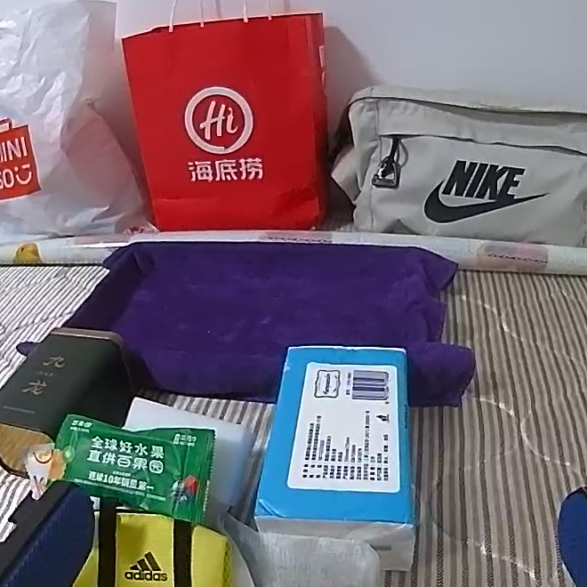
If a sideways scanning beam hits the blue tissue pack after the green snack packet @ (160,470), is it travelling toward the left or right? Right.
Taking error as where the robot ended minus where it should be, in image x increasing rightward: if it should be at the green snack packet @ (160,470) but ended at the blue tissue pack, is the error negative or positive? Positive.
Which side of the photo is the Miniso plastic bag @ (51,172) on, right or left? Left.
